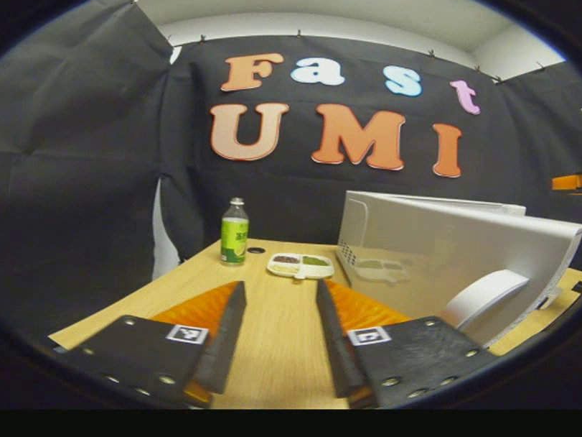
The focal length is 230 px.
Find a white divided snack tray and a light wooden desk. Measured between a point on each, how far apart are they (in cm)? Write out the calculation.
White divided snack tray: at (301, 264), depth ~ 57.3 cm
Light wooden desk: at (274, 333), depth ~ 27.5 cm
Gap across the image ~ 7.2 cm
Depth gap = 57.3 - 27.5 = 29.8 cm
Straight-line distance = sqrt(gap across the image**2 + depth gap**2) = sqrt(7.2**2 + 29.8**2) = 30.7 cm
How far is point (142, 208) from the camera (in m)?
0.911
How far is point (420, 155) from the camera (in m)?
0.792
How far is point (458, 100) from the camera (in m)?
0.724
